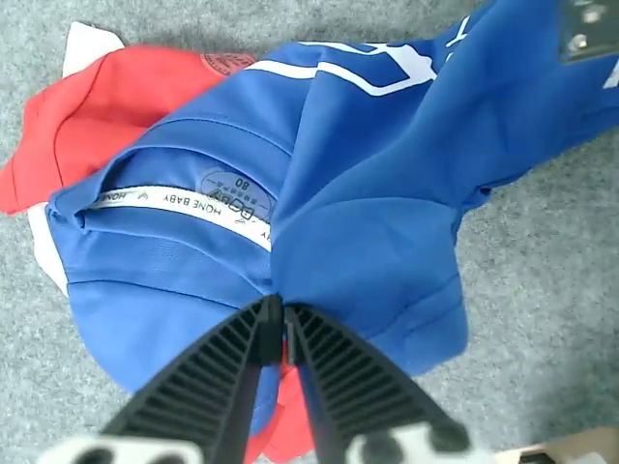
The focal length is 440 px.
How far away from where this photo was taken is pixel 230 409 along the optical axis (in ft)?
0.290

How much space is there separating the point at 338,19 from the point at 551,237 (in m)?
0.165

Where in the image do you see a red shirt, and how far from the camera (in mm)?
(116,107), 239 mm

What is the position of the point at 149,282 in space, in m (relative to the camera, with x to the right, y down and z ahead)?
(-0.072, 0.023, 0.199)

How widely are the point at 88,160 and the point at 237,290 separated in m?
0.104

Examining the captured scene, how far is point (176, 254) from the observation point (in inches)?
7.69

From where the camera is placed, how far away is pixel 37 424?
0.339 metres

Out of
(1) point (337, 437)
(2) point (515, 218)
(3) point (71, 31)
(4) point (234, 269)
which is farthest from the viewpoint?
(3) point (71, 31)

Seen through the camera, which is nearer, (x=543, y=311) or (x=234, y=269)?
(x=234, y=269)

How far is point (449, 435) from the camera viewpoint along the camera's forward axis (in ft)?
0.243

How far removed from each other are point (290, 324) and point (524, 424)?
0.194m

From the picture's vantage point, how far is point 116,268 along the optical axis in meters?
0.202

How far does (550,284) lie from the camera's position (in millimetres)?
235

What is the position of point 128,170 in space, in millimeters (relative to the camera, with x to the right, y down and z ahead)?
(-83, -29, 202)

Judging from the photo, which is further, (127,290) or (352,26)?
(352,26)

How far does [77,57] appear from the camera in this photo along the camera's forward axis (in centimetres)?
28.4

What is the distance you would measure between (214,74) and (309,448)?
215 mm

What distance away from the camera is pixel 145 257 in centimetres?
19.9
